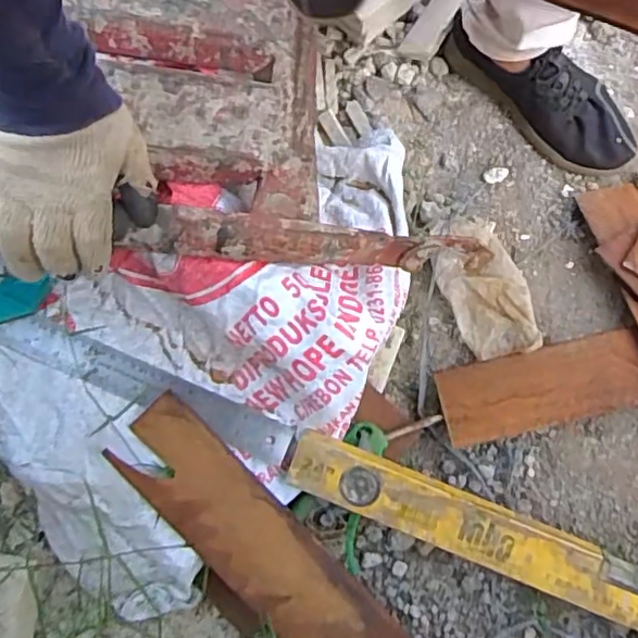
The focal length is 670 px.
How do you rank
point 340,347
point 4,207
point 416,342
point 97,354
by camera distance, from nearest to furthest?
point 4,207
point 340,347
point 97,354
point 416,342

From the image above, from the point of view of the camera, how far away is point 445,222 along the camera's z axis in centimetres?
74.2

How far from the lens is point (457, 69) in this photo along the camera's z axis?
2.628 ft

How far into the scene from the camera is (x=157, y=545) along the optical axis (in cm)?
62.4

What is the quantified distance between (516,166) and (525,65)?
0.119 m

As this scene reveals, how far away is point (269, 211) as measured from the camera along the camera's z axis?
1.908ft

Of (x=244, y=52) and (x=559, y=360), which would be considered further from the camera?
(x=559, y=360)

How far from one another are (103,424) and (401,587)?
31.9 centimetres

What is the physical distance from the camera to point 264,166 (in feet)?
1.911

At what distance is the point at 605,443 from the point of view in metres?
0.658

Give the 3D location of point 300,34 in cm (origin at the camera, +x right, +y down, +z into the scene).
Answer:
(-1.8, -27.3, 61.6)

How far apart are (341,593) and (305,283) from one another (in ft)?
0.926

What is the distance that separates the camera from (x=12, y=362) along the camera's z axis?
2.107ft

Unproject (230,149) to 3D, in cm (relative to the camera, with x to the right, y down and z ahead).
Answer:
(-7.6, -14.9, 57.7)

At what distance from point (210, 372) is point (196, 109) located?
245 millimetres

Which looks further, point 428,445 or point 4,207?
point 428,445

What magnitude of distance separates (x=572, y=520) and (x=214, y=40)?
570 millimetres

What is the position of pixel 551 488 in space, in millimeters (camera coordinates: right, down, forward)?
(231, 166, 661)

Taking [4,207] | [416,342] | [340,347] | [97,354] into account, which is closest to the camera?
[4,207]

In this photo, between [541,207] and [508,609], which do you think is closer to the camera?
[508,609]

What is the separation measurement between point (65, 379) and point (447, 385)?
36.1 cm

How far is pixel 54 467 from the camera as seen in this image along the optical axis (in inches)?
25.02

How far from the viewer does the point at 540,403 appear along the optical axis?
2.173ft
